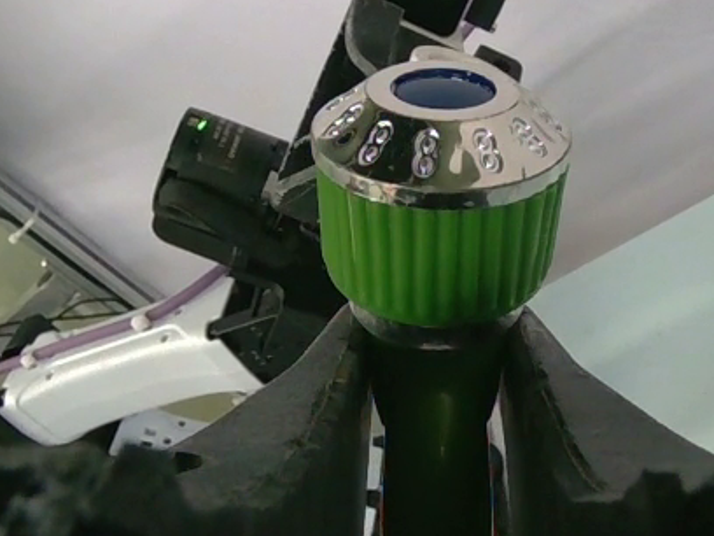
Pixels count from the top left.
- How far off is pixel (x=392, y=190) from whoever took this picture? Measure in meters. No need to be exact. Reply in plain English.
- Pixel (x=392, y=190) is at a depth of 0.10m.
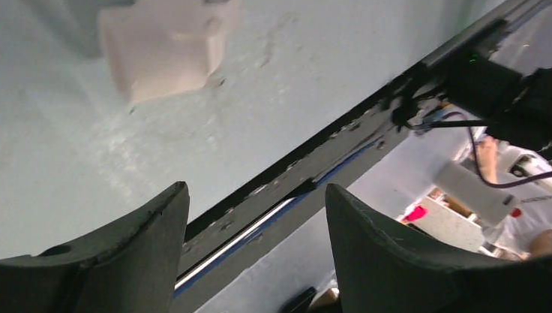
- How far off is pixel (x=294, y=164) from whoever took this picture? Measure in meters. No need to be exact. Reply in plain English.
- Pixel (x=294, y=164) is at a depth of 0.28m.
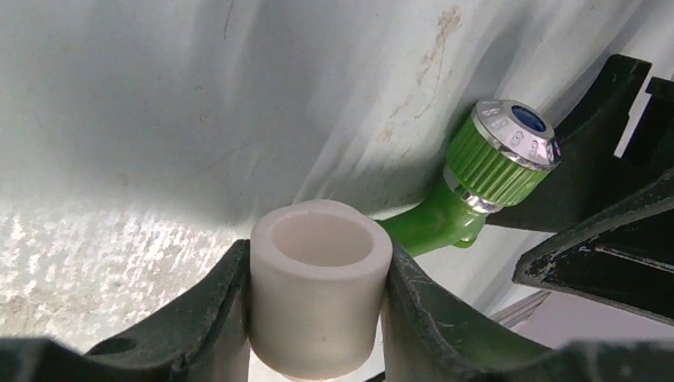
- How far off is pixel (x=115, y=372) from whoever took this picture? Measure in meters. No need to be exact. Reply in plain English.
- Pixel (x=115, y=372) is at a depth of 0.04m.
